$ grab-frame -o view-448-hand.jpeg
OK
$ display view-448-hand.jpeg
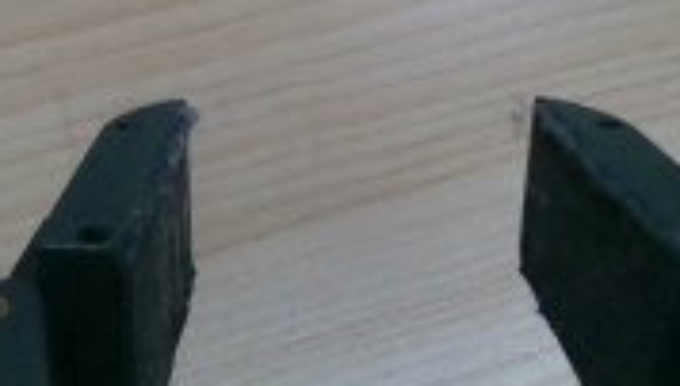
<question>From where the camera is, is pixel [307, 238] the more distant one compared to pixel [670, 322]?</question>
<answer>yes</answer>
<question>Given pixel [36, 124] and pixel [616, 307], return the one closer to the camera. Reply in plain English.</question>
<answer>Pixel [616, 307], by the look of it.</answer>
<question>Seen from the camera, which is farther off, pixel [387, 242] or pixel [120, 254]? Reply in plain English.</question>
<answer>Pixel [387, 242], it's more distant.</answer>
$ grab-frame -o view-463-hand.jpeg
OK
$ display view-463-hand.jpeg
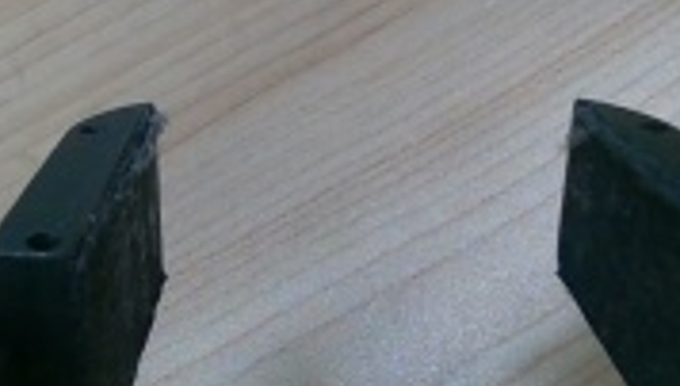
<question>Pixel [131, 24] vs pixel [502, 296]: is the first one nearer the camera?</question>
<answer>no</answer>
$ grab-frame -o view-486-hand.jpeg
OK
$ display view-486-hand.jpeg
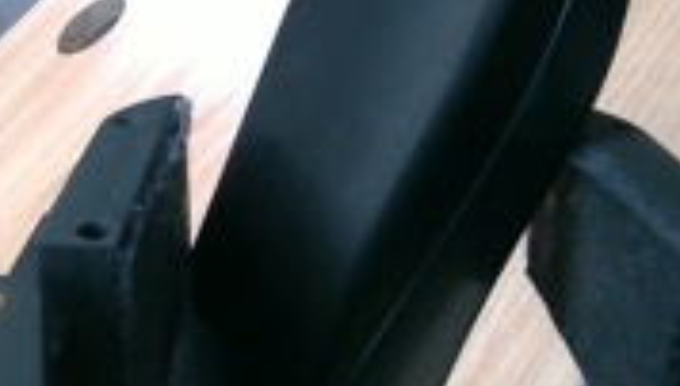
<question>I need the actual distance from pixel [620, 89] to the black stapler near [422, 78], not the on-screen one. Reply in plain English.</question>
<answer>Roughly 8.2 in.</answer>
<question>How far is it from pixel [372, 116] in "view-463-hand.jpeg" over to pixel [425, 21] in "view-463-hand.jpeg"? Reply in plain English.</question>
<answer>Roughly 1.0 in.</answer>
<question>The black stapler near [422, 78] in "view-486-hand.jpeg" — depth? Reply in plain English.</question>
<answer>Looks like 3.2 in.</answer>
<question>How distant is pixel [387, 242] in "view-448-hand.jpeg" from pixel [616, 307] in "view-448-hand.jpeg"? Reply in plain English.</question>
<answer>Just about 4.0 in.</answer>
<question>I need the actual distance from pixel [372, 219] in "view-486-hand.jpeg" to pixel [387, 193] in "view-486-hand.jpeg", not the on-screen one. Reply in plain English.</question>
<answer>Roughly 0.1 in in a straight line.</answer>
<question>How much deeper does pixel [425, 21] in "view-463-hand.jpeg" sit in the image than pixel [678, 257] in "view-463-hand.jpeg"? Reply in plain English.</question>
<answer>3.6 in.</answer>
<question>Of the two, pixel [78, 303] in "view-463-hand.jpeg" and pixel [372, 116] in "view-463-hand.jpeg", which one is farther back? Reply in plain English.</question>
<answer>Pixel [372, 116] in "view-463-hand.jpeg" sits farther back.</answer>
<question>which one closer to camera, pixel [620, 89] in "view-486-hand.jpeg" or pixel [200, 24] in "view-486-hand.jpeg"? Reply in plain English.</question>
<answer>The nearer one is pixel [620, 89] in "view-486-hand.jpeg".</answer>
